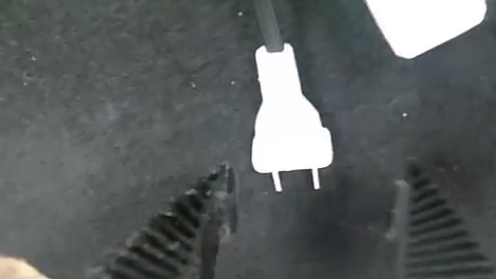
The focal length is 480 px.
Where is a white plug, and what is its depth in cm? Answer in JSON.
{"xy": [291, 141], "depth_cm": 13.4}
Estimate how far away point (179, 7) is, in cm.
13.8
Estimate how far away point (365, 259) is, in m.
0.181
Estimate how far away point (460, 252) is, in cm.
9.5
